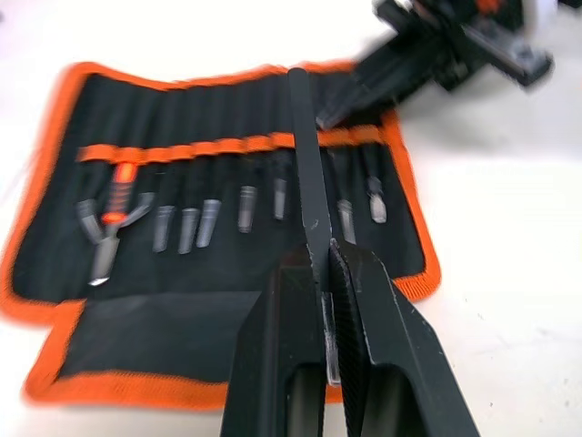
> What depth would a depth sensor at the camera report for the spot at pixel column 119, row 395? Answer in inches. Answer in JSON.
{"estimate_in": 5.6}
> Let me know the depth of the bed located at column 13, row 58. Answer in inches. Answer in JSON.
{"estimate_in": null}
> how far away is the open tool roll located at column 228, row 301 from the camera in this shot
Answer in inches. Answer in JSON.
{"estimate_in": 6.5}
> distance from camera to the spot at pixel column 435, row 102? Answer in inches. Answer in JSON.
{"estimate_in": 8.5}
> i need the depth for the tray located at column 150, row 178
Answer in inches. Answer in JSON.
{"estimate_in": null}
